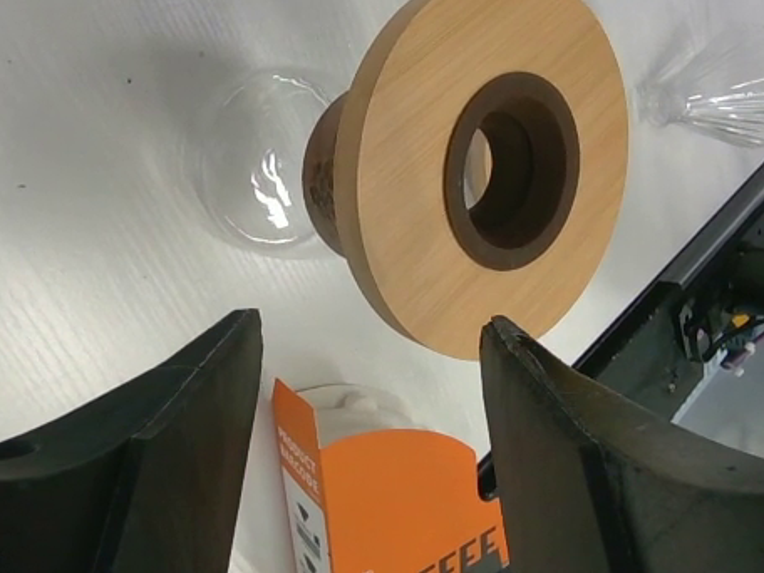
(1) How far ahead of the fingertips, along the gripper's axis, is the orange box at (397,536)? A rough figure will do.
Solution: 19 millimeters
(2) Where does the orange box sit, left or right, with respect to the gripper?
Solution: Right
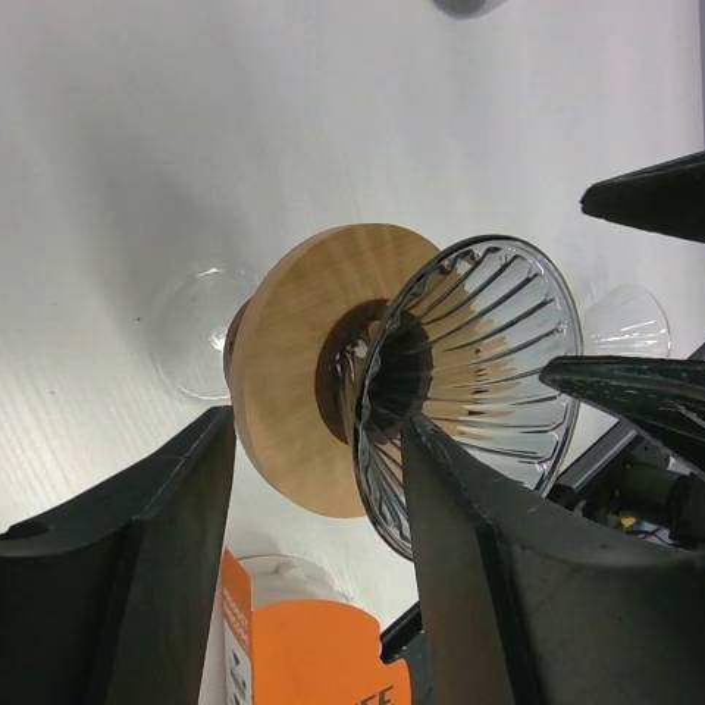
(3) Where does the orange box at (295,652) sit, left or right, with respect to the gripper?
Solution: Left
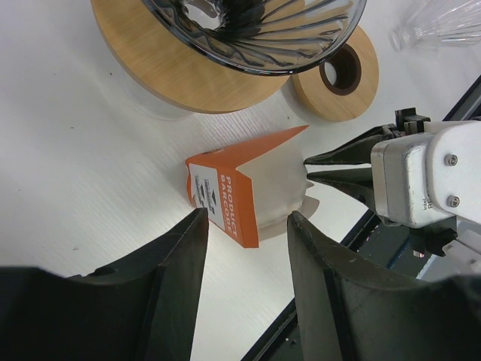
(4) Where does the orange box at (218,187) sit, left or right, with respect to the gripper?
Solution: Left
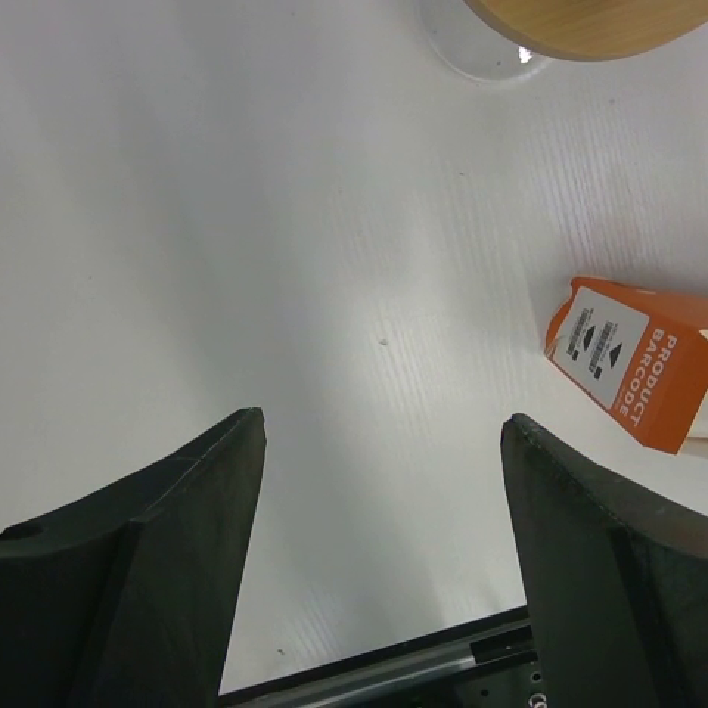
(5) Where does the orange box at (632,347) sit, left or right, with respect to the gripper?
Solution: Right
